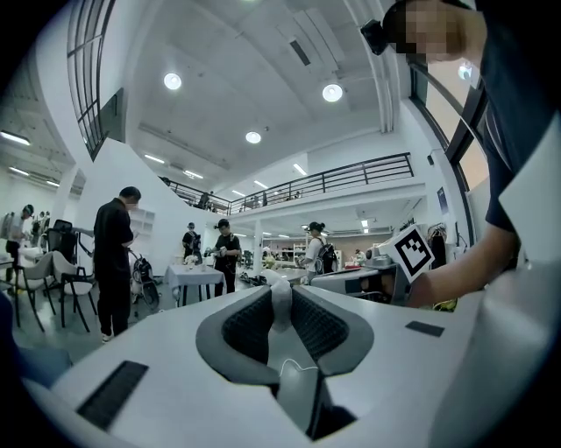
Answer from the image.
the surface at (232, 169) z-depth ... 863.8 cm
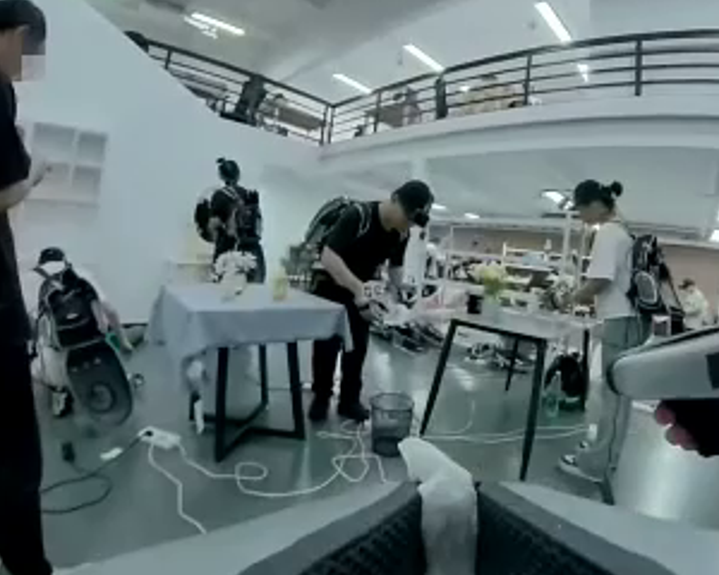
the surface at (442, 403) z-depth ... 303.8 cm
